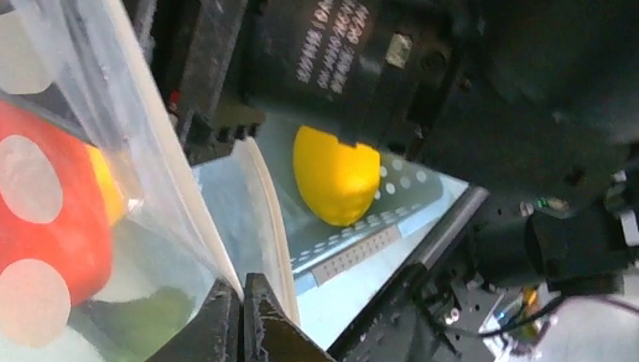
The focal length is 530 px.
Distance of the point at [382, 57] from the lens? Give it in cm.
about 14.8 cm

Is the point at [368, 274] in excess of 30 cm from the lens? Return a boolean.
true

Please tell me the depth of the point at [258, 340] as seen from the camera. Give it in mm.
about 93 mm

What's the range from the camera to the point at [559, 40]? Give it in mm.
about 127 mm

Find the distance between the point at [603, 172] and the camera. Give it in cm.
about 15.2 cm

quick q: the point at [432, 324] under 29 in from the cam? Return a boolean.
true

